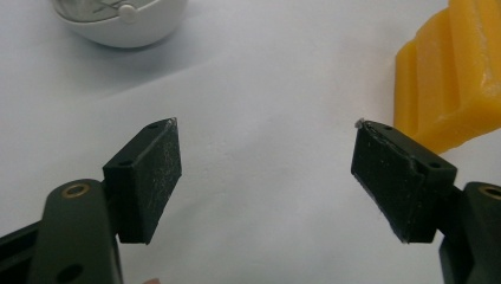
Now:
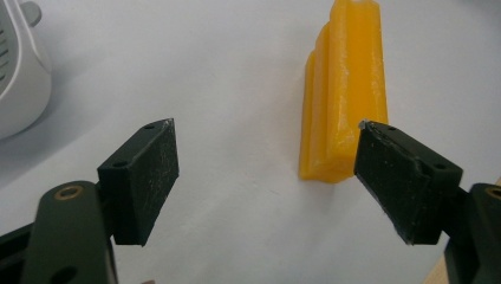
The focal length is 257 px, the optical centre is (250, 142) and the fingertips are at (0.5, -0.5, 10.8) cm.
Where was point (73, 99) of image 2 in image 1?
[190, 34]
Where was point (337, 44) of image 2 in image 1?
[468, 17]
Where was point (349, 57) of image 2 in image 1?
[484, 28]
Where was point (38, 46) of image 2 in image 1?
out of view
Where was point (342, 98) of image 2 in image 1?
[483, 56]
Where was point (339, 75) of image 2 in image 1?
[477, 39]
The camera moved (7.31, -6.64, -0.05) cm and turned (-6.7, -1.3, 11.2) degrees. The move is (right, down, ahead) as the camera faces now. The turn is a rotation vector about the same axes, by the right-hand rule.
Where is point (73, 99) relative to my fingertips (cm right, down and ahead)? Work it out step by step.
Match in image 1: (190, 34)
Lens distortion: small
Corrected for the turn = (190, 34) rotated by (6.7, 1.3, -11.2) degrees = (169, 12)
Shift in x = 169 − 73 = 96 px
Pixels from centre = 169 − 250 = -81 px
Depth = (focal length × move right − pixels from centre × move ahead) ÷ shift = (257 × 7.31 − (-81) × (-0.05)) ÷ 96 = (1878.67 − 4.05) ÷ 96 = 1874.62 ÷ 96 = 19.5 cm
Right of the camera = (x − centre x) × depth ÷ focal length = (73 − 250) × 19.5 ÷ 257 = -13.4 cm
Down from the camera = (y − centre y) × depth ÷ focal length = (99 − 142) × 19.5 ÷ 257 = -3.3 cm
Offset = (right, down, depth) − fingertips = (-13.4, -3.3, 19.5) − (0.5, -0.5, 10.8) = (-13.9, -2.8, 8.7) cm
Is that point where the fingertips would close? no
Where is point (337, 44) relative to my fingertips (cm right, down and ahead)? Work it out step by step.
Match in image 1: (468, 17)
Lens distortion: small
Corrected for the turn = (468, 17) rotated by (6.7, 1.3, -11.2) degrees = (462, -72)
Shift in x = 462 − 337 = 125 px
Pixels from centre = 462 − 250 = 212 px
Depth = (focal length × move right − pixels from centre × move ahead) ÷ shift = (257 × 7.31 − 212 × (-0.05)) ÷ 125 = (1878.67 − (-10.6)) ÷ 125 = 1889.27 ÷ 125 = 15.1 cm
Right of the camera = (x − centre x) × depth ÷ focal length = (337 − 250) × 15.1 ÷ 257 = 5.1 cm
Down from the camera = (y − centre y) × depth ÷ focal length = (44 − 142) × 15.1 ÷ 257 = -5.8 cm
Offset = (right, down, depth) − fingertips = (5.1, -5.8, 15.1) − (0.5, -0.5, 10.8) = (4.6, -5.3, 4.3) cm
Is that point where the fingertips would close? no
